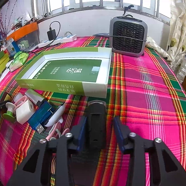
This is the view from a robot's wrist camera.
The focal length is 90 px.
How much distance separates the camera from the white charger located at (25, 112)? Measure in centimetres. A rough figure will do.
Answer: 12 centimetres
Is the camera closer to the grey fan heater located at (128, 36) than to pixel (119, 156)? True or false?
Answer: false
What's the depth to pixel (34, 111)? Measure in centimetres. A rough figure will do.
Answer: 13 centimetres
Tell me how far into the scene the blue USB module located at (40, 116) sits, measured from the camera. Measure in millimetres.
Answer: 121 millimetres
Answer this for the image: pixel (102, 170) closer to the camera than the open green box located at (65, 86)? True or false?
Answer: true
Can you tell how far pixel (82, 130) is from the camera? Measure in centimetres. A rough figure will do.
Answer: 9 centimetres
